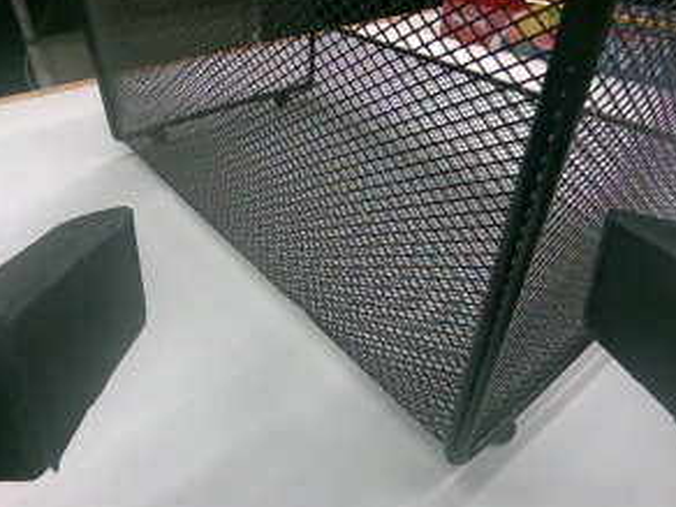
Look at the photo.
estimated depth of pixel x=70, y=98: 43.7 cm.
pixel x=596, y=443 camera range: 18.1 cm.
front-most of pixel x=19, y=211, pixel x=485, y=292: Pixel x=485, y=292.
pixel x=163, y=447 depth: 17.5 cm.
